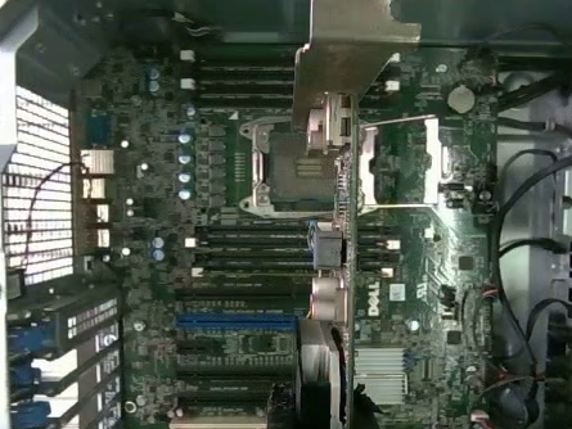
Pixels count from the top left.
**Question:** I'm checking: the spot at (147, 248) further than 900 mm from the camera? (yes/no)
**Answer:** no

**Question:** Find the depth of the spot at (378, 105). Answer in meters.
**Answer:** 0.380 m

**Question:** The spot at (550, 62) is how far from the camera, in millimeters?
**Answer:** 395 mm

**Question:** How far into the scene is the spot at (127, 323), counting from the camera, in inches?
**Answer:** 15.2 in

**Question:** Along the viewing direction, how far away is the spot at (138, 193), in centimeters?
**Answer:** 38.4 cm

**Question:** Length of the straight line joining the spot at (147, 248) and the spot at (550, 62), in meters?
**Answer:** 0.342 m

